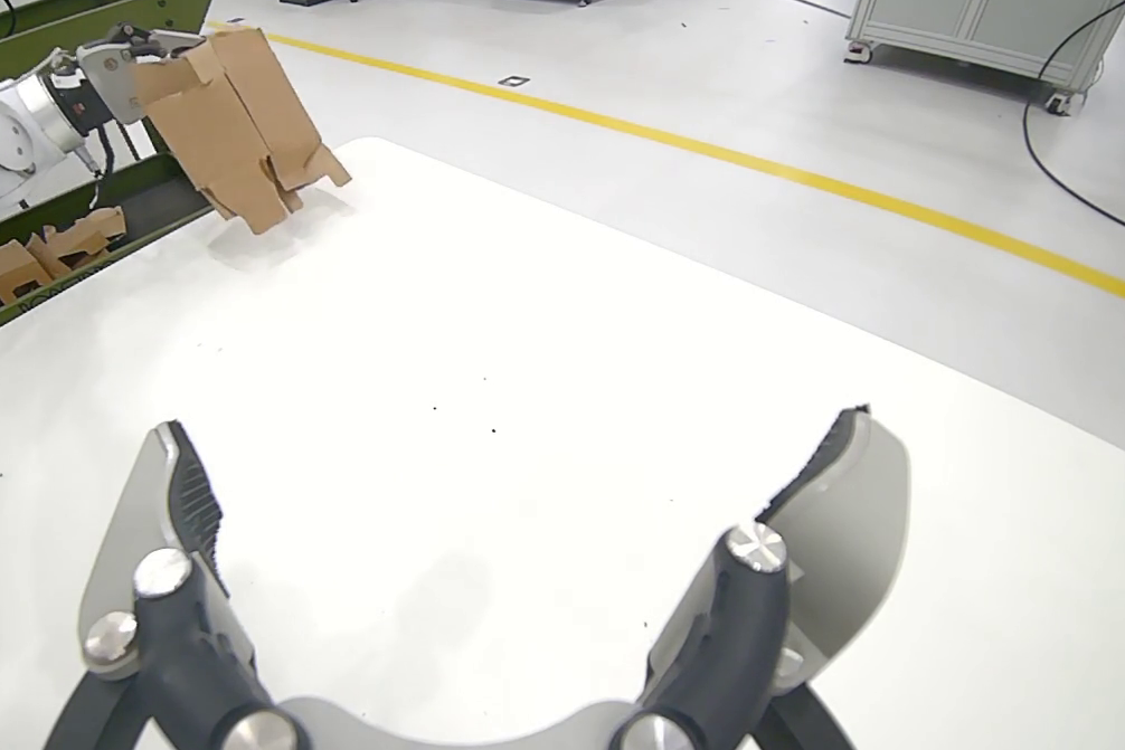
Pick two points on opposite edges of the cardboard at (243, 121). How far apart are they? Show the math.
Actual size: about 13.4 cm
Opposite edges: (179, 160), (293, 91)
Size in pixels = sqrt((293 - 179)^2 + (160 - 91)^2) = 133 px
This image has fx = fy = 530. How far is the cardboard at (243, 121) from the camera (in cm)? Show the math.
Depth = focal length * actual size / size in pixels = 530 * 13.4 / 133 = 53.4 cm
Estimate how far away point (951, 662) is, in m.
0.254
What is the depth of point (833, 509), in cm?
7.8
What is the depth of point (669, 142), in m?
1.987
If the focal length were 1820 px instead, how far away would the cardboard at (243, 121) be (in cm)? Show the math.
Depth = focal length * actual size / size in pixels = 1820 * 13.4 / 133 = 183.4 cm
